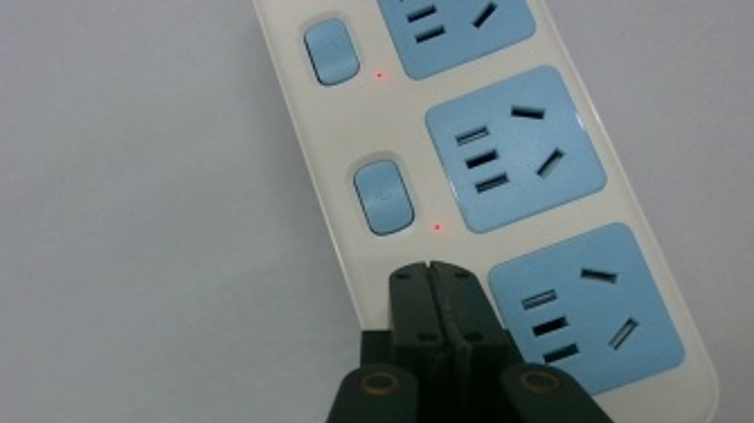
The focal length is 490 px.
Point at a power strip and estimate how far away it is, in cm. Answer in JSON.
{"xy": [467, 174], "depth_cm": 11.7}
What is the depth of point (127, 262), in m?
0.156
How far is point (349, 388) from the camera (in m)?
0.070
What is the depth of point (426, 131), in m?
0.120
